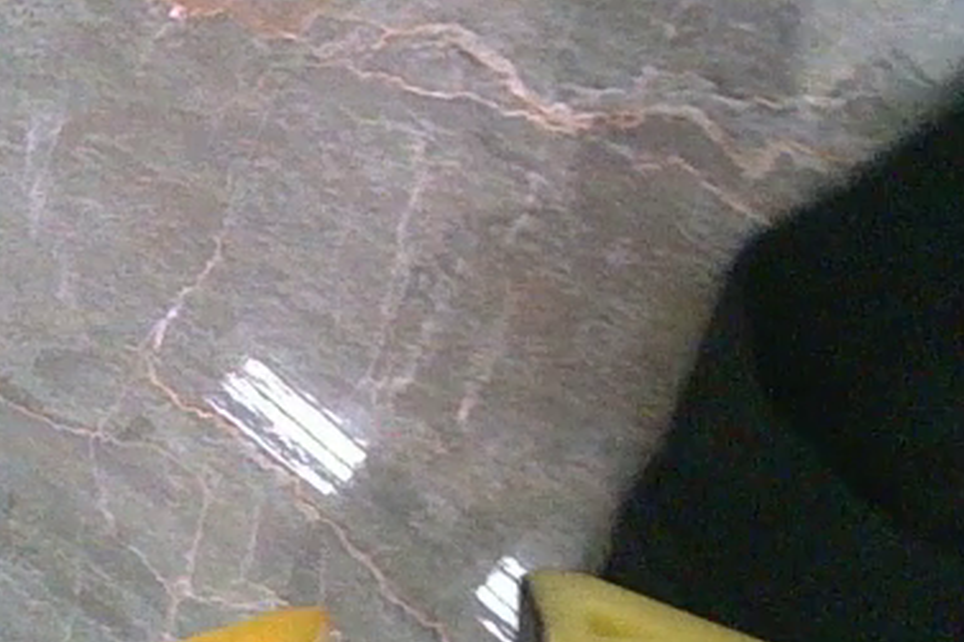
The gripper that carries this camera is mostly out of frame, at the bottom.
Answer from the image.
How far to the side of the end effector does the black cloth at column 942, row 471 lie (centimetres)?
right by 5.3

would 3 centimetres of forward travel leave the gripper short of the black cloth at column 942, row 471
No

